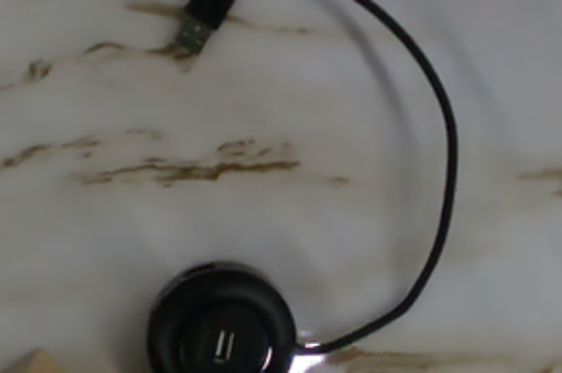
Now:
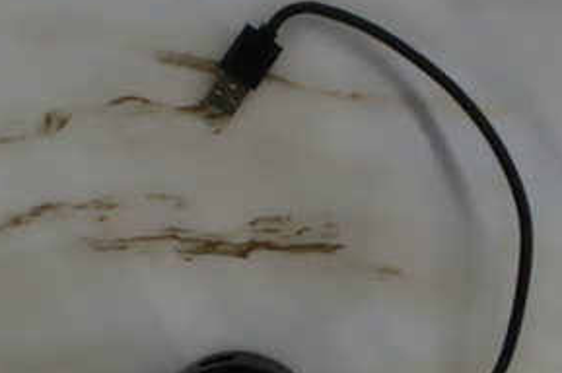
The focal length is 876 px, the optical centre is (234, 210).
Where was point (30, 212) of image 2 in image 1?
[21, 154]
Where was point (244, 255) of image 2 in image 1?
[214, 177]
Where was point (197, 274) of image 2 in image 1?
[175, 197]
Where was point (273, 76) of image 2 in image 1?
[231, 18]
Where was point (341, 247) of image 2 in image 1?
[297, 164]
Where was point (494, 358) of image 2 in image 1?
[429, 247]
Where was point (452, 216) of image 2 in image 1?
[389, 129]
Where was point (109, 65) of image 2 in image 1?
[83, 16]
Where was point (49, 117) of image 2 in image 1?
[33, 66]
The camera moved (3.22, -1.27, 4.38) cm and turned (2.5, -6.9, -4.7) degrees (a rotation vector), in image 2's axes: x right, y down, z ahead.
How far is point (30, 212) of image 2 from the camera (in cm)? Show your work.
Same point in image 1: (21, 154)
Lens distortion: small
With the camera's turn undone = (21, 154) rotated by (-2.5, 6.9, 4.7) degrees = (134, 180)
Parallax in x = 134 - 30 = 104 px
Pixels from centre = 134 - 234 = -100 px
Depth = (focal length * move right - pixels from centre * move ahead) / parallax = (876 * 3.22 - (-100) * 4.38) / 104 = (2820.72 - (-438)) / 104 = 3258.72 / 104 = 31.3 cm
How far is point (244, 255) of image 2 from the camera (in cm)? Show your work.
Same point in image 1: (214, 177)
Lens distortion: small
With the camera's turn undone = (214, 177) rotated by (-2.5, 6.9, 4.7) degrees = (321, 218)
Parallax in x = 321 - 244 = 77 px
Pixels from centre = 321 - 234 = 87 px
Depth = (focal length * move right - pixels from centre * move ahead) / parallax = (876 * 3.22 - 87 * 4.38) / 77 = (2820.72 - 381.06) / 77 = 2439.66 / 77 = 31.7 cm
